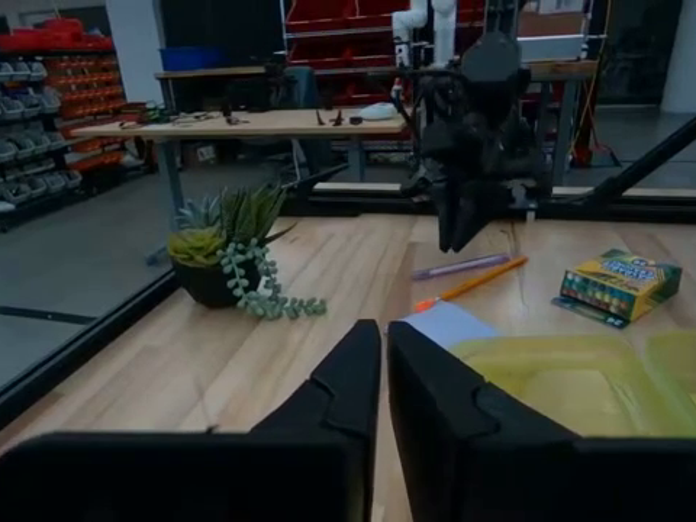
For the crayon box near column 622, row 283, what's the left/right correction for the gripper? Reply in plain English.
Seen from the wrist camera, the crayon box near column 622, row 283 is offset from the fingertips by 10.0 inches to the right.
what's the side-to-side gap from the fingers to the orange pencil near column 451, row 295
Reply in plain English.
Compared with the fingertips, the orange pencil near column 451, row 295 sits off to the side by 4.0 inches to the right.
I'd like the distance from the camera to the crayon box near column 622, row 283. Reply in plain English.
From where the picture was taken, the crayon box near column 622, row 283 is about 17.6 inches away.
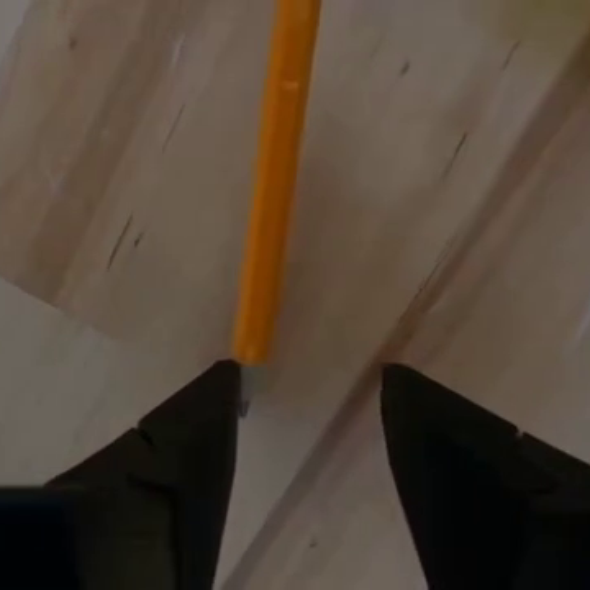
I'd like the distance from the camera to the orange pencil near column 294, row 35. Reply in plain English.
From where the picture was taken, the orange pencil near column 294, row 35 is about 3.7 inches away.
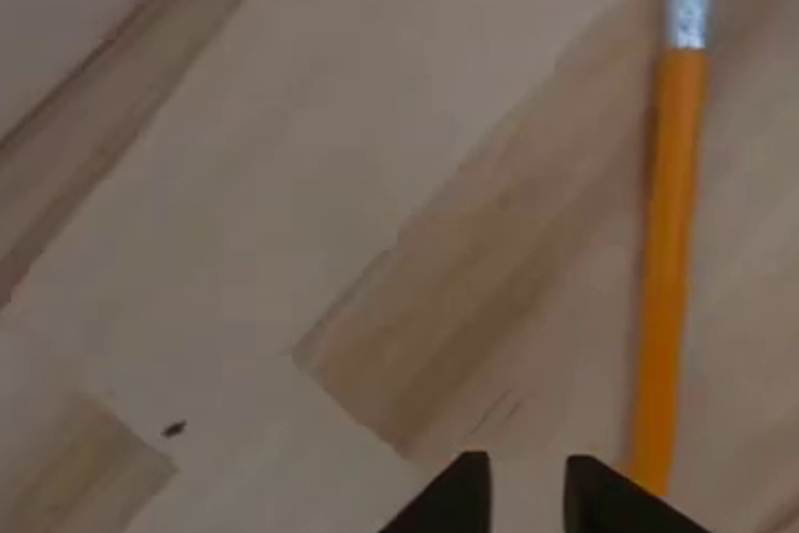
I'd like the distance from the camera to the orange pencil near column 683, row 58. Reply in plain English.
From where the picture was taken, the orange pencil near column 683, row 58 is about 4.8 inches away.
